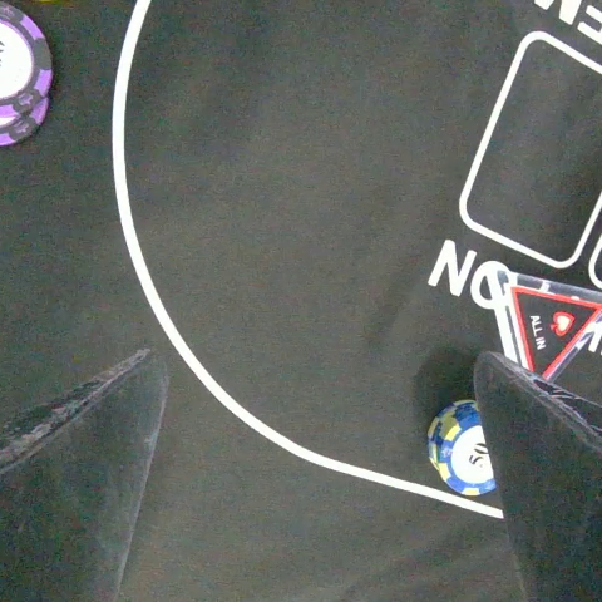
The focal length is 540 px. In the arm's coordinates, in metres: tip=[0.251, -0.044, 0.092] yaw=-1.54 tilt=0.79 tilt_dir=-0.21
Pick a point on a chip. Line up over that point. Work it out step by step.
Chip: pixel (458, 452)
Where the gripper would land: (269, 319)
Offset right in the image ≈ 0.082 m
Offset up in the image ≈ -0.062 m
Image right, in the arm's axes = (cos(yaw), sin(yaw)) = (cos(-1.54), sin(-1.54)) = (0.031, -1.000)
Image up, in the arm's axes = (-sin(yaw), cos(yaw)) = (1.000, 0.031)
Move = offset right × image right + offset up × image up = 0.082 × (0.031, -1.000) + (-0.062) × (1.000, 0.031) = (-0.059, -0.084) m
Target = tip + move = (0.251, -0.044) + (-0.059, -0.084) = (0.192, -0.128) m
Length of the move = √((-0.059)² + (-0.084)²) = 0.103 m
Lined up already (within 0.02 m)? 0.103 ≥ 0.02, so no
